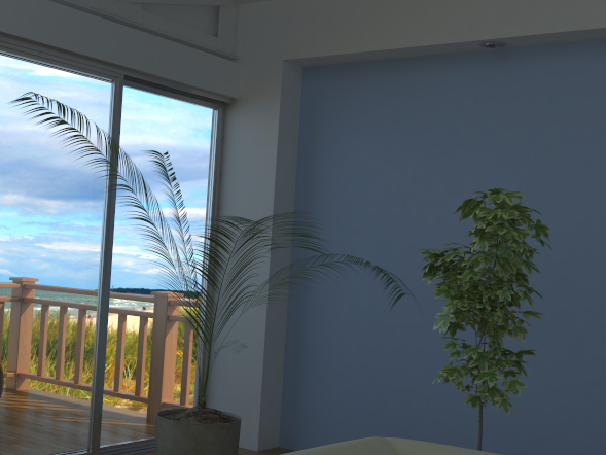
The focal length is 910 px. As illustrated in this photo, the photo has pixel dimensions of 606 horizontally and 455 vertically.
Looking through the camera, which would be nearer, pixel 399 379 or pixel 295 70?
pixel 399 379

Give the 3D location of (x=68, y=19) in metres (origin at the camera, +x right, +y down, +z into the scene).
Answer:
(-1.10, -0.98, 4.26)

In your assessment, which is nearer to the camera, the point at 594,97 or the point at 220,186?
the point at 594,97

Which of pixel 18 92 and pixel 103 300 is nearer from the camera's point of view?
pixel 18 92

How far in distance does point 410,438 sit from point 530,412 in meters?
0.67

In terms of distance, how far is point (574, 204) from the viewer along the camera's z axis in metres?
4.37

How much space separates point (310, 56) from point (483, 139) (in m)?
1.07

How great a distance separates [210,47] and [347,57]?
788 mm

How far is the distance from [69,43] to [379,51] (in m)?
1.60

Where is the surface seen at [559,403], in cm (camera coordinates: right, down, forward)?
(120, 83, 434)

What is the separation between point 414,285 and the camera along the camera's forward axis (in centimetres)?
481

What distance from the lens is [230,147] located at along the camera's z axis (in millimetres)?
5330

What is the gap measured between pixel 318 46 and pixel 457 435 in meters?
2.19

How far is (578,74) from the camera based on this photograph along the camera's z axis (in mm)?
4398

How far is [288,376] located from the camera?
5.23 meters

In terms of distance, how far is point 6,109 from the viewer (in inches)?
160

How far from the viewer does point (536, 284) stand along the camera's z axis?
175 inches

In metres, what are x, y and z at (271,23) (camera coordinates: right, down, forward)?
(-0.18, -1.16, 5.22)

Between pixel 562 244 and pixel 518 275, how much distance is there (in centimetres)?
101

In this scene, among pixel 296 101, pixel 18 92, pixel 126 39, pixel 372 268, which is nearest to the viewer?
pixel 18 92

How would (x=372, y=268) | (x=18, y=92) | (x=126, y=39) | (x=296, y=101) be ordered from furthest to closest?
(x=296, y=101), (x=372, y=268), (x=126, y=39), (x=18, y=92)

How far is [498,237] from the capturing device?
3535 mm

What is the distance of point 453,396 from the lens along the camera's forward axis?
4646 millimetres
